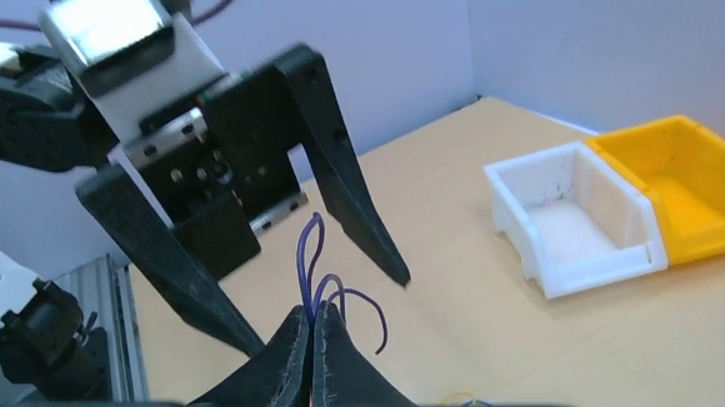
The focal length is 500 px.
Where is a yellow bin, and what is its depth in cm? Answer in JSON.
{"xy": [671, 159], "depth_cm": 59.0}
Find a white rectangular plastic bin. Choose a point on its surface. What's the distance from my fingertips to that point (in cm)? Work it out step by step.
Where the fingertips would meet: at (316, 314), depth ≈ 14.9 cm
White rectangular plastic bin: at (583, 229), depth ≈ 57.6 cm
Ahead = object depth − fingertip depth = 57.6 − 14.9 = 42.7 cm
Right of the fingertips ≈ 29.8 cm
Down from the fingertips ≈ -4.5 cm
Total distance = √(ahead² + right² + down²) = √(42.7² + 29.8² + (-4.5)²) = 52.3 cm
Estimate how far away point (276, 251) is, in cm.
70.7
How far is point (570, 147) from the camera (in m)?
0.578
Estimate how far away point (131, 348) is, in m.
0.625
